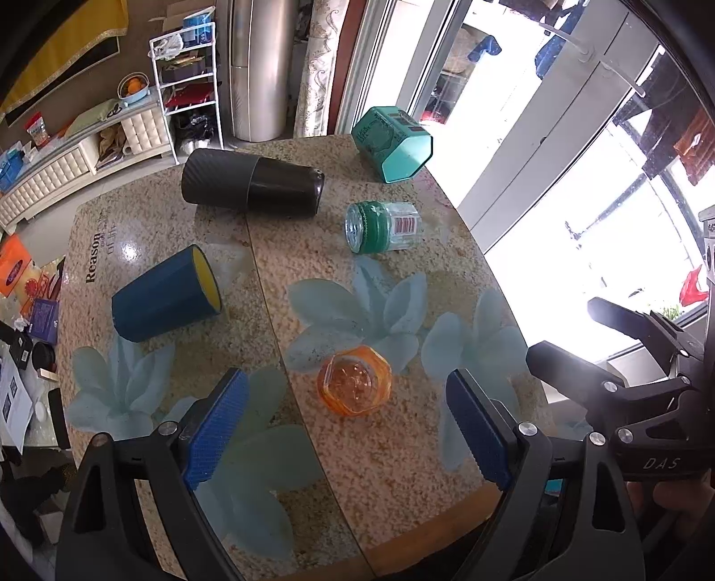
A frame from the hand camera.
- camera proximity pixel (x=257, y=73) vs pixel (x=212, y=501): Pixel (x=212, y=501)
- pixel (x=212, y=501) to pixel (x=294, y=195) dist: 351mm
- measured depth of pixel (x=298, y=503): 216mm
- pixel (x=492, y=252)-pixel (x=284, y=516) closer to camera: Pixel (x=284, y=516)
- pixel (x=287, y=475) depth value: 227mm
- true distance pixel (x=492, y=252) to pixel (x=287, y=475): 804mm
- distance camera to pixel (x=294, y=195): 301mm
